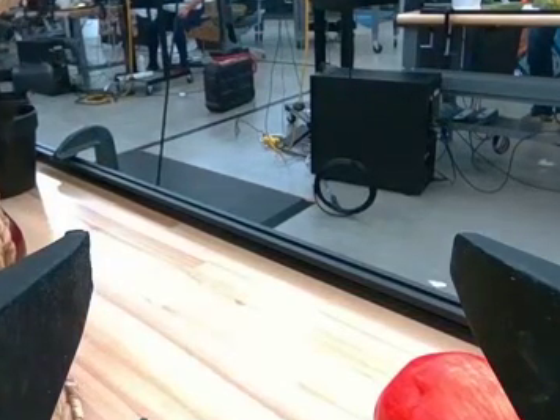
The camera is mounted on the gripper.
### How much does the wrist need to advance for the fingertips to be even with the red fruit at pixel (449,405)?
Approx. 7.4 centimetres.

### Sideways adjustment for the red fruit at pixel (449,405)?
8.4 centimetres right.

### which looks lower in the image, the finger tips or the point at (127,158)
The finger tips.

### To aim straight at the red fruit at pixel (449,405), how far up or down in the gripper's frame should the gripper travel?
12.1 centimetres down.

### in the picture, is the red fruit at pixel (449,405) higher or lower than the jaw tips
Lower.

